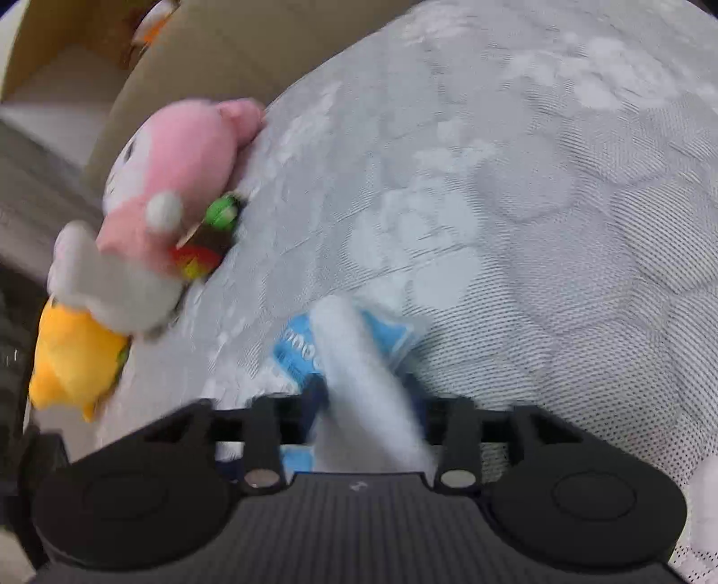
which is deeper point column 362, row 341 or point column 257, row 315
Point column 257, row 315.
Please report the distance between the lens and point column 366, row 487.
I'd say 5.6 centimetres.
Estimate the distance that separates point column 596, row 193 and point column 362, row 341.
approx 16.1 centimetres
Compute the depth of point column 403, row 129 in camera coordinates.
Its depth is about 28.6 centimetres.
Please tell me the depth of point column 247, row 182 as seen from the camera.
Estimated at 46.6 centimetres.
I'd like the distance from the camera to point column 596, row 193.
It's roughly 15.3 centimetres from the lens.
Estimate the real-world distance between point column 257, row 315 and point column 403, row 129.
~22.5 centimetres
